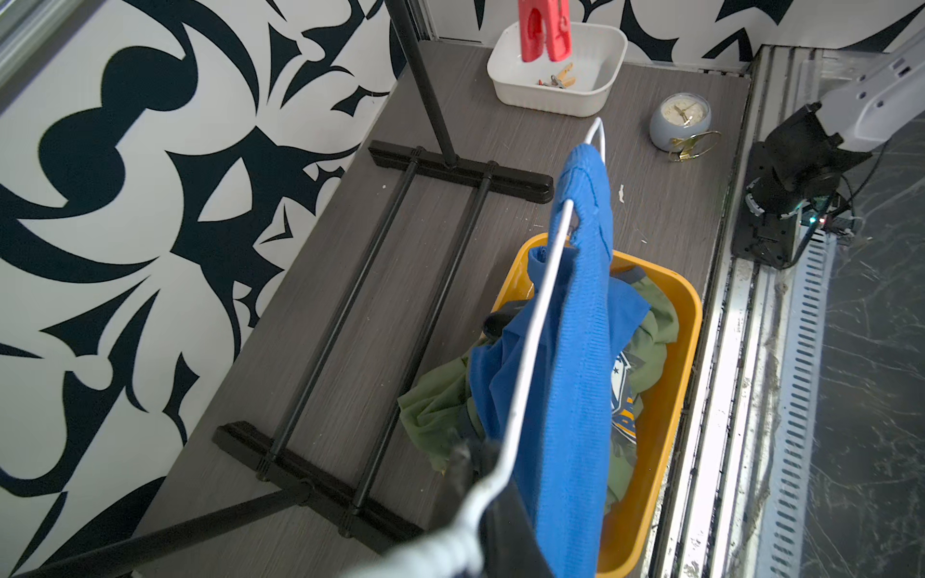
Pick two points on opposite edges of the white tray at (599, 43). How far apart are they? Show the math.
Actual span ≈ 24.6 cm
Edge pixels: (491, 54), (616, 75)
Span in pixels = √((616 − 491)² + (75 − 54)²) = 127 px
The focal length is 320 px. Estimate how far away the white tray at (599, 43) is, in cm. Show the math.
Distance = focal length × actual span ÷ span in pixels = 320 × 24.6 ÷ 127 = 62.0 cm
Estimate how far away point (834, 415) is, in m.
0.394
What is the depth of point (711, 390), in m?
0.434
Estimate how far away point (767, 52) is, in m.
0.597
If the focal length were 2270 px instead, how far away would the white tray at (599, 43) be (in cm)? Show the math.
Distance = focal length × actual span ÷ span in pixels = 2270 × 24.6 ÷ 127 = 439.7 cm
